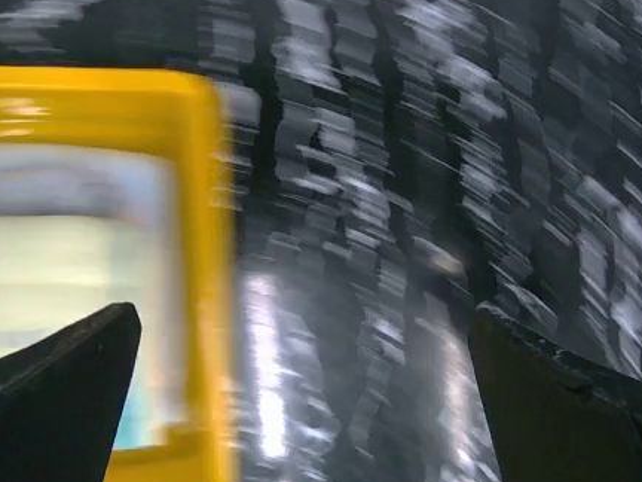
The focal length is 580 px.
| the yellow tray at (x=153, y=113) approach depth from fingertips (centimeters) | 20 |
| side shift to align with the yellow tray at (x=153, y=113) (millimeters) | 92 to the left |
